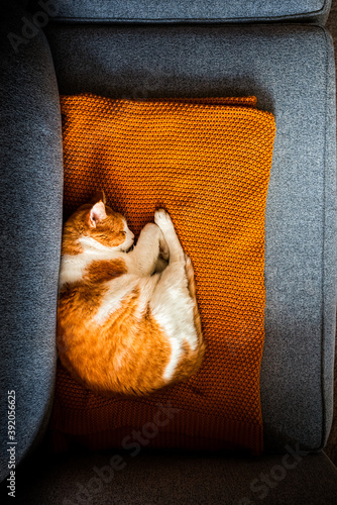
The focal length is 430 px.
In the real scene, the sleeping cat at (x=126, y=303) and the orange knitted blanket at (x=214, y=237) are separated by 230 millimetres, point to point.
The straight-line distance between pixel (x=309, y=328) and pixel (x=127, y=416) is 428 millimetres.
In this image, the depth of the orange knitted blanket at (x=214, y=237) is roughly 907 millimetres.
